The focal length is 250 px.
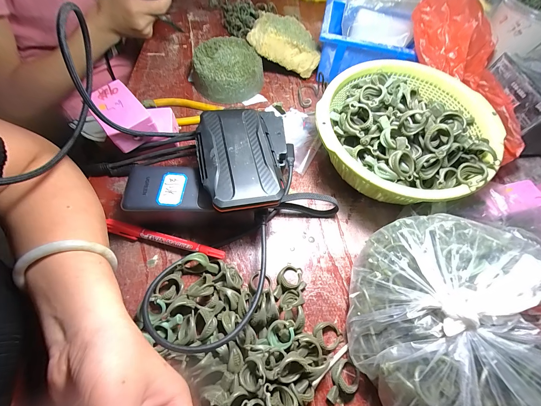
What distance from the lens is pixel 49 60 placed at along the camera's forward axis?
441 millimetres

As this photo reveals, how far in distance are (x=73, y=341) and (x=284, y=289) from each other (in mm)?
171

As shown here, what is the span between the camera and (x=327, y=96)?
29.3cm

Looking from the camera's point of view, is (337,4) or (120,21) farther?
(337,4)

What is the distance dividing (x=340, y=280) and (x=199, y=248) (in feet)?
0.507

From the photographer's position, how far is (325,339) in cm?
24.2

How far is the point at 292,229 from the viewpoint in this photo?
296 millimetres

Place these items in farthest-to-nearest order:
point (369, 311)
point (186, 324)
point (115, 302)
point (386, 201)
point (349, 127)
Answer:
point (386, 201) > point (349, 127) > point (186, 324) > point (369, 311) > point (115, 302)

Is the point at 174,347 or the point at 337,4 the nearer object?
the point at 174,347

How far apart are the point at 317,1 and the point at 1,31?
0.585 metres

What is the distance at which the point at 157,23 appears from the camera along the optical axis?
15.89 inches

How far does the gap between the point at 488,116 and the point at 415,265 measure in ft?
0.720

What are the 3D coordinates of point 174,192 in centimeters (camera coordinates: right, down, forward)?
(-9.7, -1.0, 25.0)

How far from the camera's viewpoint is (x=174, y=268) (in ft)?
0.836

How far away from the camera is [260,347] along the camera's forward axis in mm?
208

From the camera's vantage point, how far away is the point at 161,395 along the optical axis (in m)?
0.165

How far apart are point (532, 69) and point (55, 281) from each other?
23.09 inches

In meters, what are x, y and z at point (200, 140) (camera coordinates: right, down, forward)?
(-0.073, -0.066, 0.261)

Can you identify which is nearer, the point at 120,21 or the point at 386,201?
the point at 386,201

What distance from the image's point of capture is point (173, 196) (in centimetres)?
24.9

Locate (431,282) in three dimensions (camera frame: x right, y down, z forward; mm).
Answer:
(125, 61, 192)

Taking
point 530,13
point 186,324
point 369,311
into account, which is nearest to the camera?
point 369,311

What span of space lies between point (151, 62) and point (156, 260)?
13.30 inches
